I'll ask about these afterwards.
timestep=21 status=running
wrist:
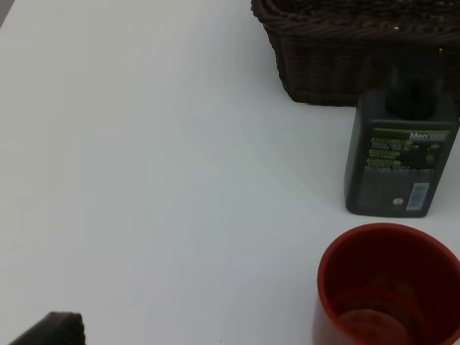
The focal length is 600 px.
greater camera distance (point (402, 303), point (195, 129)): point (195, 129)
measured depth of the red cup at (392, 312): 15.9 inches
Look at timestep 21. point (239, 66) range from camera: 23.3 inches
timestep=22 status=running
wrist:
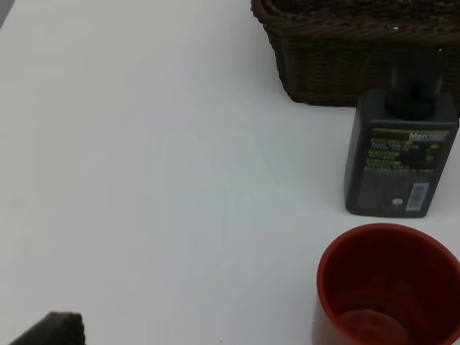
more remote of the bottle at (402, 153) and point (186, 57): point (186, 57)
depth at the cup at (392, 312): 15.9 inches
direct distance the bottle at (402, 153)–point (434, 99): 1.8 inches
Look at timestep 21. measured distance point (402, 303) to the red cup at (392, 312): 0.5 inches
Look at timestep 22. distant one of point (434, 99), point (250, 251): point (250, 251)
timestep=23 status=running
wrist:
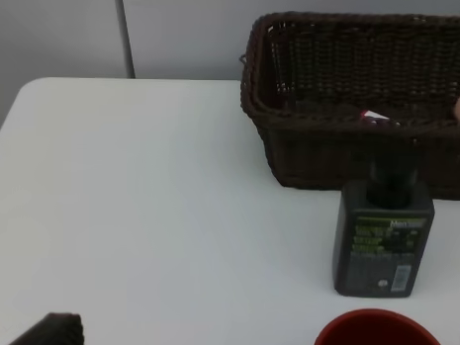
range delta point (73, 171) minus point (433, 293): 4.6 inches
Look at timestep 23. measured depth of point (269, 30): 24.7 inches
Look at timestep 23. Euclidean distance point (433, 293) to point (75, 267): 12.0 inches
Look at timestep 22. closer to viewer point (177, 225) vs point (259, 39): point (177, 225)
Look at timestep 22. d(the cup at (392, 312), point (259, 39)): 12.9 inches
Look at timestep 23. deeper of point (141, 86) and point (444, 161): point (141, 86)
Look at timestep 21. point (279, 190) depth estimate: 19.2 inches
